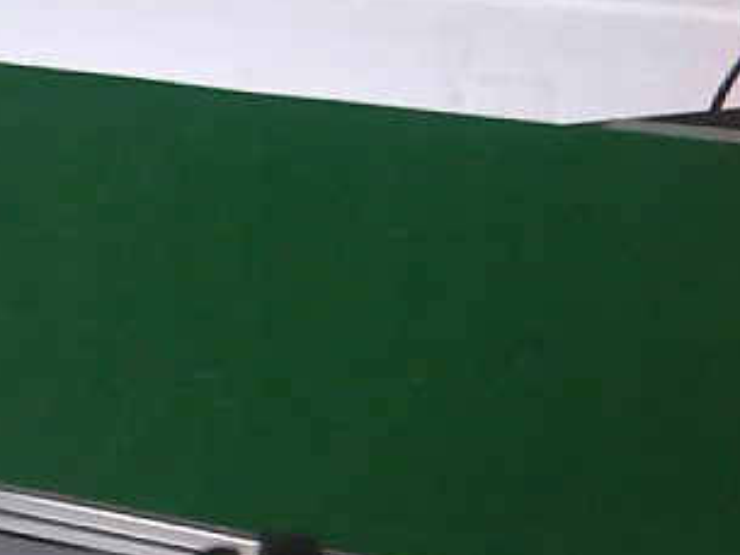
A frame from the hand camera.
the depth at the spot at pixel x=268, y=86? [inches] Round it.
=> ~19 in.
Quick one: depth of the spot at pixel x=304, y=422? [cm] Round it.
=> ~29 cm.
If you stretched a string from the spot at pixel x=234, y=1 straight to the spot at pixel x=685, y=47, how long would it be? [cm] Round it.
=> ~18 cm.
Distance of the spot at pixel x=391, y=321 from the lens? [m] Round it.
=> ~0.31 m.
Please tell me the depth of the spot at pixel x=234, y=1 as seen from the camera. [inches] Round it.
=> ~20 in.
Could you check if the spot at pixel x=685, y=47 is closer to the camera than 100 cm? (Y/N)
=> Y.
